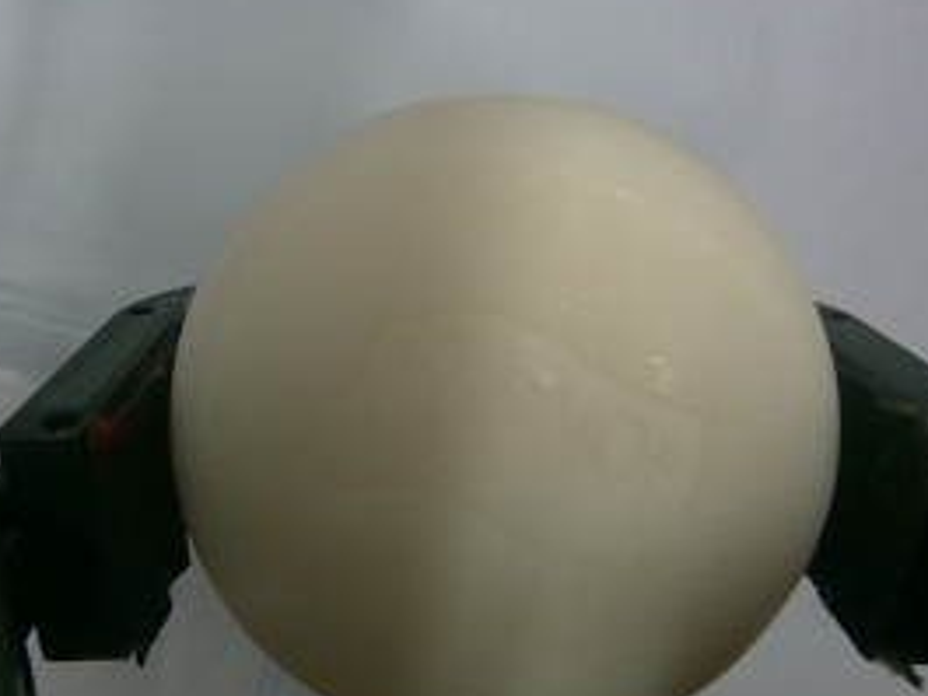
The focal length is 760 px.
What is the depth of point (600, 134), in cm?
7.1
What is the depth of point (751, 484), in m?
0.068
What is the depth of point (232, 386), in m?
0.071
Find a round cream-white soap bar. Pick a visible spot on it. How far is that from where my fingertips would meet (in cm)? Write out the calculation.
Where the fingertips would meet: at (471, 365), depth ≈ 11.4 cm
Round cream-white soap bar: at (506, 414), depth ≈ 6.5 cm
Forward = object depth − fingertip depth = 6.5 − 11.4 = -4.9 cm
Right of the fingertips ≈ -0.1 cm
Down from the fingertips ≈ 0.1 cm
Straight-line distance = √(forward² + right² + down²) = √((-4.9)² + (-0.1)² + 0.1²) = 4.9 cm
